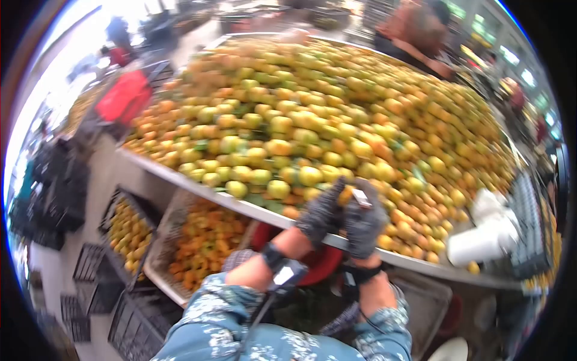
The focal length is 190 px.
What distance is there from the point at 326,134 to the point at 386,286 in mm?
391

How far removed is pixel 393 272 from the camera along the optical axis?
1.675ft

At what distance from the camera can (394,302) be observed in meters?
0.27

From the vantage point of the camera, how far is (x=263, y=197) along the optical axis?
460 mm

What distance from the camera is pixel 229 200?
44.4 cm

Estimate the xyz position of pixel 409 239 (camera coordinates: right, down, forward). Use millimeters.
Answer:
(323, 126, 400)

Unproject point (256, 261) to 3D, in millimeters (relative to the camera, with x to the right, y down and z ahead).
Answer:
(-54, 124, 310)

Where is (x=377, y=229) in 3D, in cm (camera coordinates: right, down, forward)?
(15.3, 6.4, 28.3)

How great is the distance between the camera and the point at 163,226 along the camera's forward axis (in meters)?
0.61

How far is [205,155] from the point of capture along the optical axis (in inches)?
19.44

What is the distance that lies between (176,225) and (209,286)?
0.48m

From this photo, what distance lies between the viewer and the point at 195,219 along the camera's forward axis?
2.242 ft

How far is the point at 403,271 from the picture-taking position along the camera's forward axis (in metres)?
0.49

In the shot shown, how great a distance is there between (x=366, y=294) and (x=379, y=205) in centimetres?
17.5

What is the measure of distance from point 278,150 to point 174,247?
0.67 m

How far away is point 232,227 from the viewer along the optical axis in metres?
0.69

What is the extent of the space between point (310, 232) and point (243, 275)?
0.14 m
